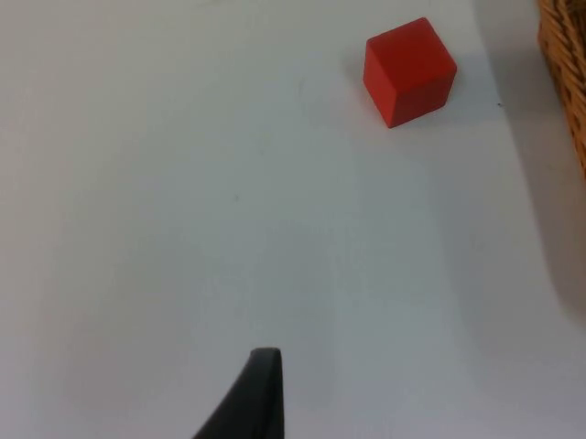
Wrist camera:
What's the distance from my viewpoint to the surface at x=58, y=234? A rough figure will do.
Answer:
41cm
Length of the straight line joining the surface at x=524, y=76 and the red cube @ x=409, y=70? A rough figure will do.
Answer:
11cm
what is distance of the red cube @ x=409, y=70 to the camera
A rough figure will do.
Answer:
39cm
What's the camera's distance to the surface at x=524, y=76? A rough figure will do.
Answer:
44cm
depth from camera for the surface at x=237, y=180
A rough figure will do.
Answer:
42cm
